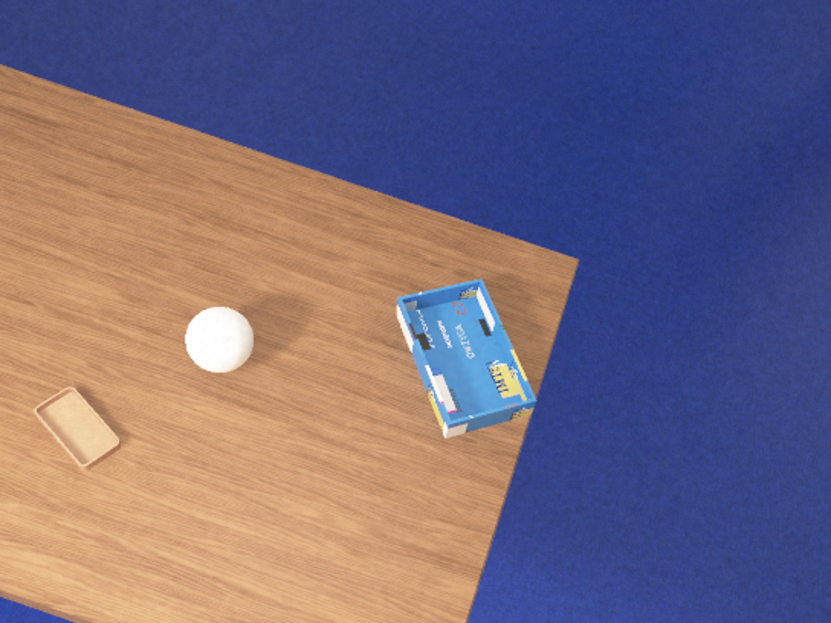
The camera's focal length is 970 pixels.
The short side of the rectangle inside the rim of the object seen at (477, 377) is 9.1 centimetres.
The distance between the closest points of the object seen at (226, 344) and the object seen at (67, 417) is 10.2 centimetres.
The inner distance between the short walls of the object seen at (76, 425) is 7.9 centimetres.
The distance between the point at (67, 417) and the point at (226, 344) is 17.0 centimetres.
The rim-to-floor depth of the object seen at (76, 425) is 0.8 centimetres.
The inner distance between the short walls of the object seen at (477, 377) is 15.4 centimetres.
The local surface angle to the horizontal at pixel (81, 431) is 0°.
